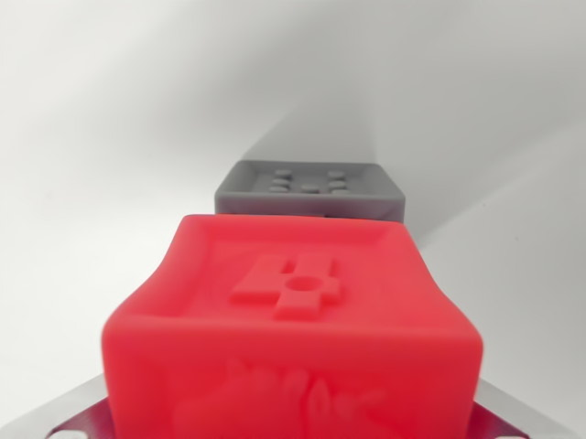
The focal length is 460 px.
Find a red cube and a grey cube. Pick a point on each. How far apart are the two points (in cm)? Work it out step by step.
Red cube: at (251, 337), depth ≈ 6.8 cm
Grey cube: at (349, 187), depth ≈ 15.4 cm
Gap across the image ≈ 3.7 cm
Depth gap = 15.4 - 6.8 = 8.6 cm
Total distance = √(gap across the image² + depth gap²) = √(3.7² + 8.6²) = 9.4 cm
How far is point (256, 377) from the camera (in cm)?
7.0
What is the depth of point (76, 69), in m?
0.172
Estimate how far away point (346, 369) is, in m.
0.069
